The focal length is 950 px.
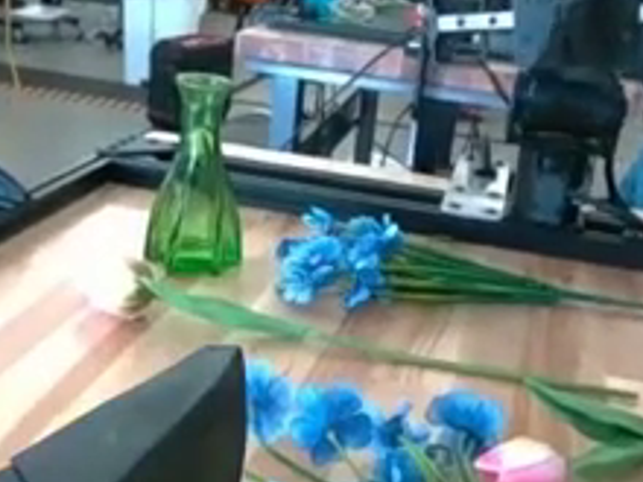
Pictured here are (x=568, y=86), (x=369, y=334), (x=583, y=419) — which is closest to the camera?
(x=583, y=419)

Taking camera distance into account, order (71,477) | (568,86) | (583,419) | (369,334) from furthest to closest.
1. (568,86)
2. (369,334)
3. (583,419)
4. (71,477)

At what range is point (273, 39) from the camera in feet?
6.131

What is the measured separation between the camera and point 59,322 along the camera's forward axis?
0.565 metres

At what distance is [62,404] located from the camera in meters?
0.479

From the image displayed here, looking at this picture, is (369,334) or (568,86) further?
(568,86)

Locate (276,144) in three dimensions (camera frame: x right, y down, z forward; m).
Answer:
(-0.086, -0.196, 1.937)

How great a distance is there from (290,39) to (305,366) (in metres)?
1.411

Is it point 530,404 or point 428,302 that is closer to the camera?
point 530,404

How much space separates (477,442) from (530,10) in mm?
256

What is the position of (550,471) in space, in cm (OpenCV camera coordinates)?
(9.9, 9.9, 39.8)

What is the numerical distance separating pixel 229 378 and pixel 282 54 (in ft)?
5.971

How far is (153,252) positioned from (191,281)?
0.129 ft

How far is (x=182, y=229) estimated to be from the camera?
64.6 cm

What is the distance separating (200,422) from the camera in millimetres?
89

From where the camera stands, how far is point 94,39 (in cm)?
575.6

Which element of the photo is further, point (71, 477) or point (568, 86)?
point (568, 86)

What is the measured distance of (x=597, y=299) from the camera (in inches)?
26.08

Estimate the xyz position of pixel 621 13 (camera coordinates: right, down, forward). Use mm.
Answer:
(170, -129, 519)

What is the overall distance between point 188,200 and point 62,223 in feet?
0.436

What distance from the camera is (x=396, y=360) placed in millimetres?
552

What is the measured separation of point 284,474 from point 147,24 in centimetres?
513.5

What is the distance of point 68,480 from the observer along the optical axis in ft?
0.242
